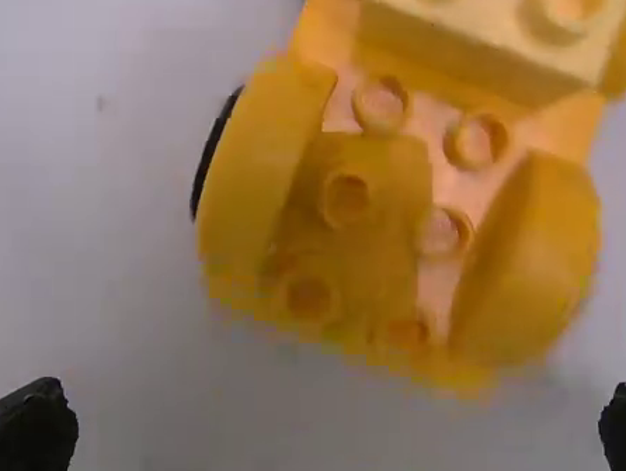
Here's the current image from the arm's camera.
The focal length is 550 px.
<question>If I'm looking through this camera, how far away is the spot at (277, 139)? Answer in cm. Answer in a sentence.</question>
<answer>The z-distance from the camera to the spot at (277, 139) is 7.9 centimeters.</answer>
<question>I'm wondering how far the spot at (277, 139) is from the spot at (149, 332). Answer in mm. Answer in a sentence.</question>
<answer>The vector from the spot at (149, 332) to the spot at (277, 139) has a length of 53 millimeters.</answer>
